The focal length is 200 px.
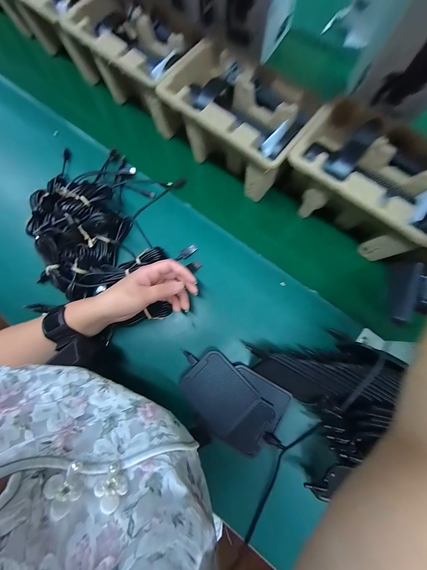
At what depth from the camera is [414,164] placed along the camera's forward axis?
0.961ft

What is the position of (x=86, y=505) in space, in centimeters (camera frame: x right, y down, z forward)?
(-8.6, 14.8, 13.7)

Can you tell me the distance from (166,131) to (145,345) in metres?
0.418

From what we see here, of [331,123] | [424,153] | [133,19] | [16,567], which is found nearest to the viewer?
[16,567]

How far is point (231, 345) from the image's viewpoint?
0.331 metres

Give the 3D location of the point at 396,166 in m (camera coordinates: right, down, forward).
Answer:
(0.275, -0.178, 0.307)

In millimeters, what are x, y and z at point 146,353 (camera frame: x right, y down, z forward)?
(-108, 110, 326)

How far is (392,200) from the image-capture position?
267mm

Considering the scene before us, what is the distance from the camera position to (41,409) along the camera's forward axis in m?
0.183

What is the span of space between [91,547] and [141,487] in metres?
0.036

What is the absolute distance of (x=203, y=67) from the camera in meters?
0.345

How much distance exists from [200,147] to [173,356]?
36.5 centimetres

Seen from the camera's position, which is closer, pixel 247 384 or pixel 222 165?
pixel 247 384

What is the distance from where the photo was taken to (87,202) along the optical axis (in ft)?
1.122

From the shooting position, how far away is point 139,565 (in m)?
0.108

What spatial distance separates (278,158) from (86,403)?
14.68 inches

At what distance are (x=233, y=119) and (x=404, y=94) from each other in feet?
0.969

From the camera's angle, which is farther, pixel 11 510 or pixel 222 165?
pixel 222 165

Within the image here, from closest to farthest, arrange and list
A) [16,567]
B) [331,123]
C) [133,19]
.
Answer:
1. [16,567]
2. [331,123]
3. [133,19]

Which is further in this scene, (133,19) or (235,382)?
(133,19)

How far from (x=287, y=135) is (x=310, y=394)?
365mm

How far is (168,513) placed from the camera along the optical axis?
0.131 metres

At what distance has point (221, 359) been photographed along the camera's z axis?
304 millimetres
